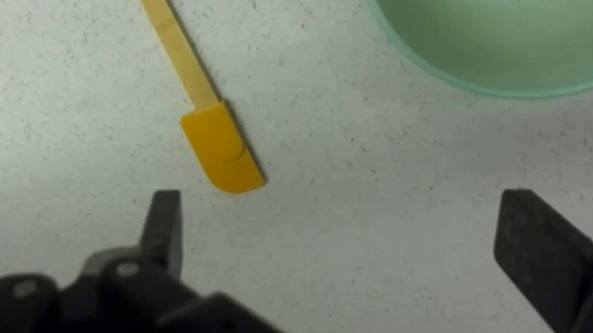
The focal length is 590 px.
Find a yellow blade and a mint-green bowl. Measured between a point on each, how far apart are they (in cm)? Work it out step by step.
Yellow blade: at (212, 134), depth ≈ 40.0 cm
Mint-green bowl: at (539, 28), depth ≈ 31.4 cm
Gap in the image plane ≈ 18.6 cm
Depth gap = 40.0 - 31.4 = 8.6 cm
Straight-line distance = sqrt(gap in the image plane^2 + depth gap^2) = sqrt(18.6^2 + 8.6^2) = 20.5 cm
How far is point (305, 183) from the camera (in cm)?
41.4
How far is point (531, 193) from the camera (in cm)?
14.9
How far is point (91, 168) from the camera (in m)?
0.430
